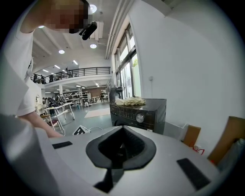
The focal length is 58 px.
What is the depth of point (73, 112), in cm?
288.8
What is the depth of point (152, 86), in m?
1.16
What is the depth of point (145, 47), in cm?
107.8
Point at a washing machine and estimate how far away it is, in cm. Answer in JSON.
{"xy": [140, 111], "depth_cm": 40.7}
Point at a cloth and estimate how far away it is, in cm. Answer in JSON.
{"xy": [130, 101], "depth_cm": 55.5}
